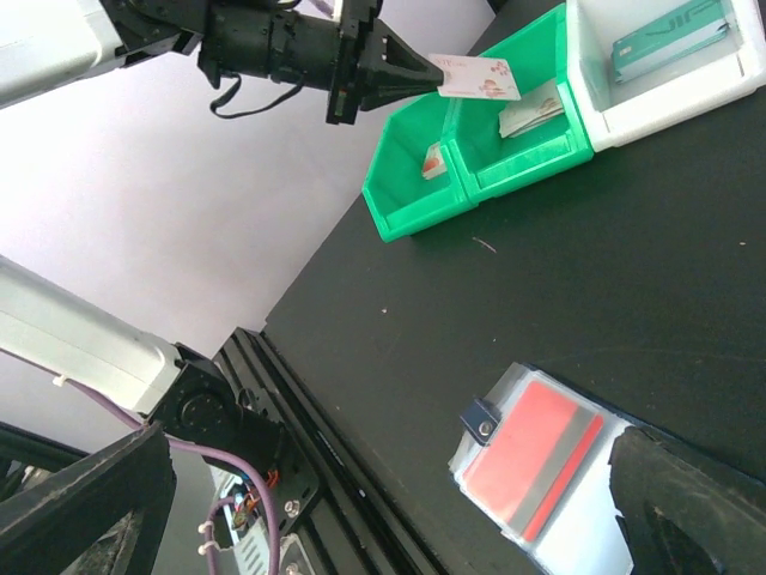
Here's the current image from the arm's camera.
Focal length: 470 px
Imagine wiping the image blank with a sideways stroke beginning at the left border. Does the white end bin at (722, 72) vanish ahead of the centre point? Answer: no
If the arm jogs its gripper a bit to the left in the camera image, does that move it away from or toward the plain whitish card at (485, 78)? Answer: away from
